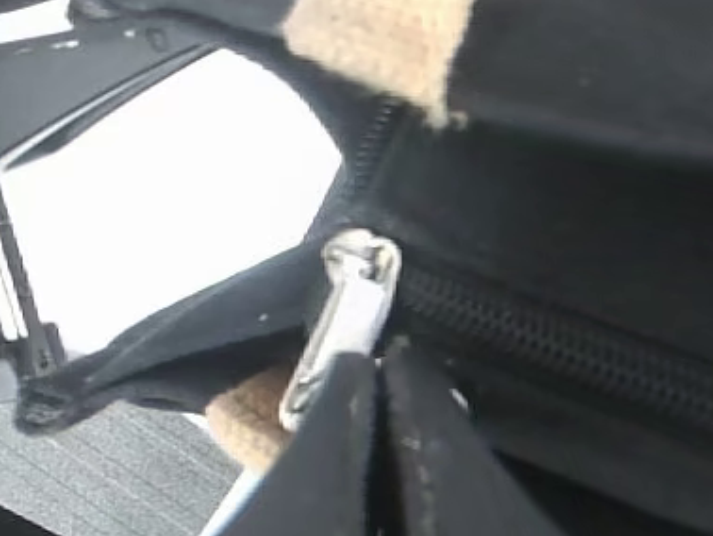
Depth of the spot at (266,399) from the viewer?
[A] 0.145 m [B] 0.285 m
[A] 0.145 m
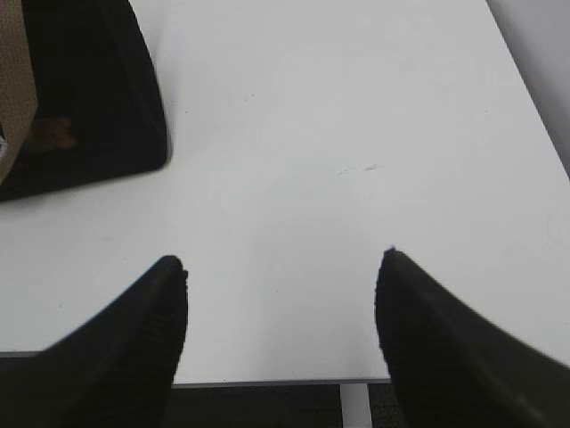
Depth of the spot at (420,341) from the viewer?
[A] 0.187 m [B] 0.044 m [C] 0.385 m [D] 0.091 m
[D] 0.091 m
